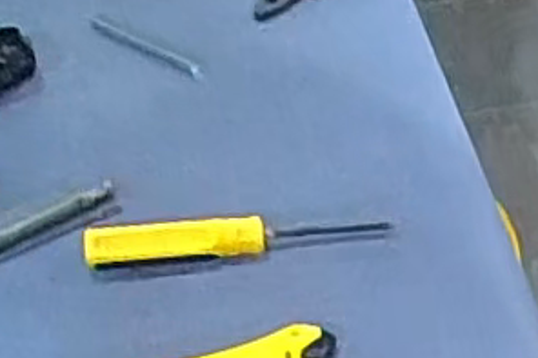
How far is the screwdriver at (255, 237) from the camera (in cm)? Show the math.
Edges: (83, 248), (392, 226)
True size across the view ≈ 20.3 cm
Apparent size = √((392 − 83)² + (248 − 226)²) = 310 px
Focal length ≈ 1070 px
Depth = focal length × true size ÷ apparent size = 1070 × 20.3 ÷ 310 = 70.1 cm
